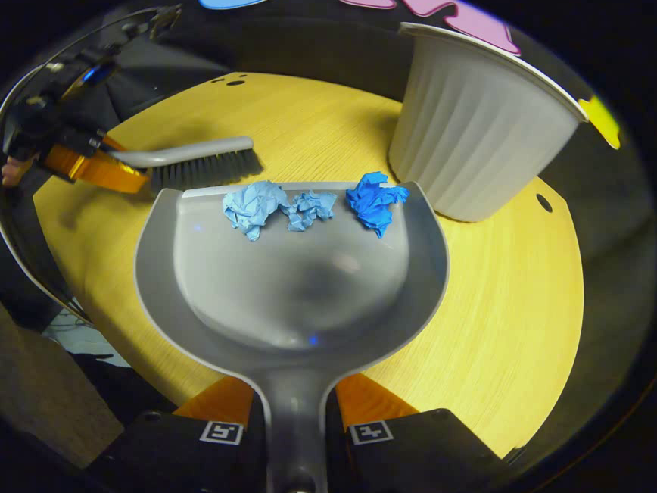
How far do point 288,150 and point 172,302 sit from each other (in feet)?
0.788

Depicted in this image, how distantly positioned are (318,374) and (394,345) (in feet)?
0.138

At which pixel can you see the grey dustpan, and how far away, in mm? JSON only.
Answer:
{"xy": [291, 282], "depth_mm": 162}

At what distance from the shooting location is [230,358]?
0.112 metres

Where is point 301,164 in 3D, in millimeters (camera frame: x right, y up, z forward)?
(-28, 108, 266)

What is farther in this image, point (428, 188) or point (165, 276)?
point (428, 188)

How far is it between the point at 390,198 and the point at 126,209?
0.283m

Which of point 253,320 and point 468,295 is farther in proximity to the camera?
point 468,295

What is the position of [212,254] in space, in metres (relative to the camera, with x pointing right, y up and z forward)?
(-0.084, -0.006, 0.162)

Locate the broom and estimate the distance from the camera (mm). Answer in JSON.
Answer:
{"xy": [200, 164], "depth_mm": 207}

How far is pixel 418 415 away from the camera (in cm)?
6.6

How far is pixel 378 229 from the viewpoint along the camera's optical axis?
17.9 centimetres

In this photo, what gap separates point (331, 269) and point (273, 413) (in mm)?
113

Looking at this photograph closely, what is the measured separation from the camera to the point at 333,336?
0.477 ft

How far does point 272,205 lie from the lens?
0.170 metres

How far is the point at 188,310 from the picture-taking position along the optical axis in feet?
0.444

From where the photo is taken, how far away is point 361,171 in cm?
27.0

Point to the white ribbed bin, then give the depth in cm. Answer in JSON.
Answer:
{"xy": [472, 126], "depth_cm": 14.0}

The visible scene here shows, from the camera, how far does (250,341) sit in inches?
5.39
